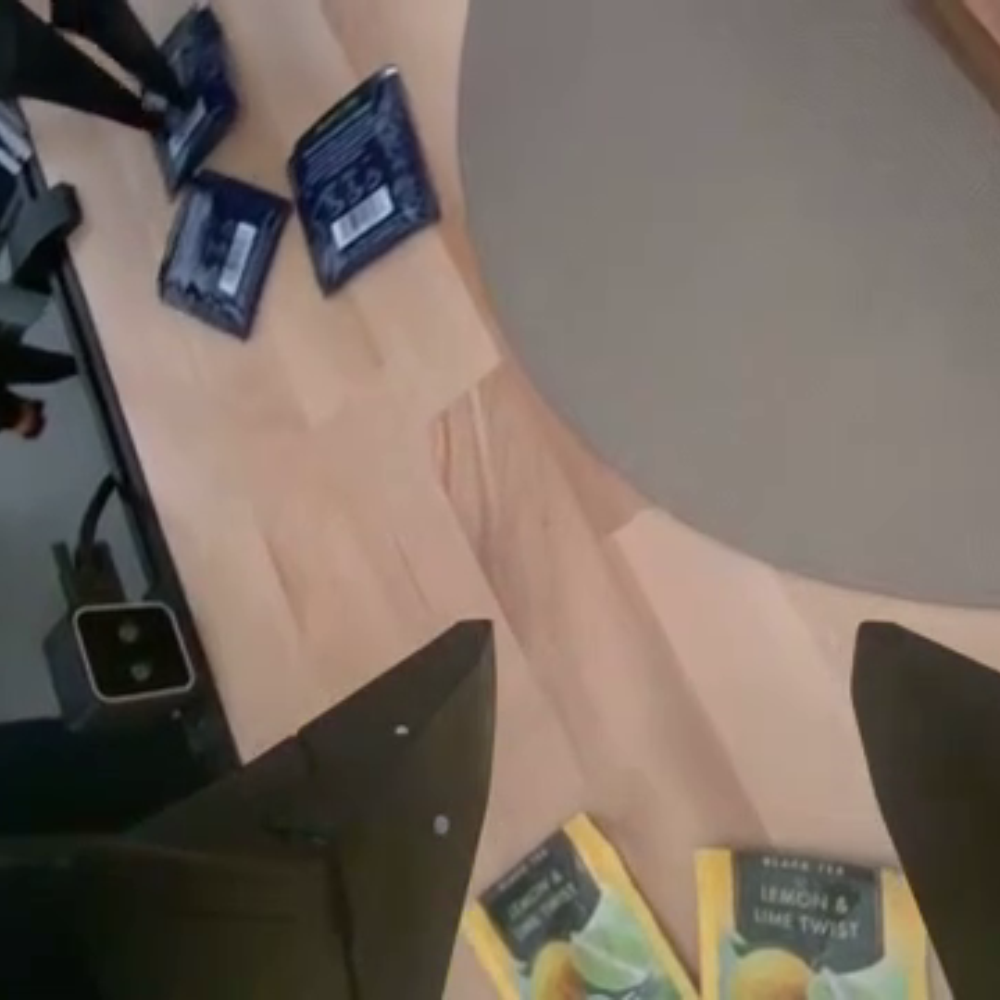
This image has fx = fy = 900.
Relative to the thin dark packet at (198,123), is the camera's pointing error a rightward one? yes
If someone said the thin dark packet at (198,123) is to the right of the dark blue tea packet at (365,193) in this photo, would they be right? no
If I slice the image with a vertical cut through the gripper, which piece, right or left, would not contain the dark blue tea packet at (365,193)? right
